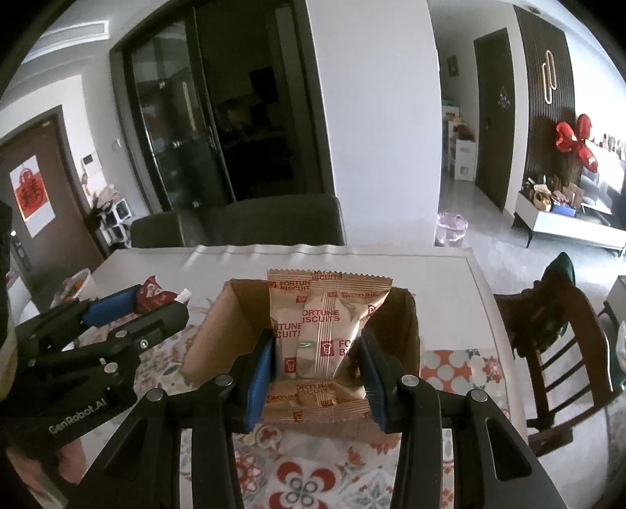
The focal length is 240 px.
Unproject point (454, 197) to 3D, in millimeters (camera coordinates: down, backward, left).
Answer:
(-850, -2422, -1626)

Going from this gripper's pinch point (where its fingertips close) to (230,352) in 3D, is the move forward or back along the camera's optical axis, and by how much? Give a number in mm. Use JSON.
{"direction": "forward", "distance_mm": 173}

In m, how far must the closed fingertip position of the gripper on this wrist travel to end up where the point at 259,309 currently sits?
0.218

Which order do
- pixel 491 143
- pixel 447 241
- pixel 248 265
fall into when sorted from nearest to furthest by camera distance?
1. pixel 248 265
2. pixel 447 241
3. pixel 491 143

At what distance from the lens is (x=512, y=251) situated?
5.051ft

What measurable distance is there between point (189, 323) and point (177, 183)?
5.278ft

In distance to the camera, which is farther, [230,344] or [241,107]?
[241,107]

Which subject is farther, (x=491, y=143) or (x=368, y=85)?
(x=491, y=143)

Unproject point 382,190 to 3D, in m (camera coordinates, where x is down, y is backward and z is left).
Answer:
(-0.432, -1.242, -0.357)

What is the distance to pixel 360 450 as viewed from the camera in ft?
0.803

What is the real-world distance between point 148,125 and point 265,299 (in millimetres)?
1928

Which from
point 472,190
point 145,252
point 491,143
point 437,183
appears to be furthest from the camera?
point 472,190

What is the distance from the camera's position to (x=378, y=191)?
49.13 inches

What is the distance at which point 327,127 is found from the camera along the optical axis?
3.505 feet

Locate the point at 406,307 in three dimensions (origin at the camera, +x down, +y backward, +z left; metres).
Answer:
(0.042, -0.254, -0.100)

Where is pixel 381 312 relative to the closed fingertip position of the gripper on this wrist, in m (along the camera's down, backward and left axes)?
(0.015, -0.151, -0.077)

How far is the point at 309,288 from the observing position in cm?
11.8

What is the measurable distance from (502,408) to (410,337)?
0.222 m

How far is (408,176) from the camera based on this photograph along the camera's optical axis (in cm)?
115.3

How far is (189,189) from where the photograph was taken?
5.270 ft

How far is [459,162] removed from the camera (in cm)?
264.1

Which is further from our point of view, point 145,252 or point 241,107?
point 241,107

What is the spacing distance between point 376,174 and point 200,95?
1.209m

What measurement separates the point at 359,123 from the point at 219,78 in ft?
3.148

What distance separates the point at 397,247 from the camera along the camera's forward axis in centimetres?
56.9

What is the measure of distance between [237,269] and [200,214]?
1.430 meters

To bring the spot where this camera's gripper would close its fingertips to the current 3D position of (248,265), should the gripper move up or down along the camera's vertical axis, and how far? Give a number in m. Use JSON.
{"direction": "up", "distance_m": 0.048}
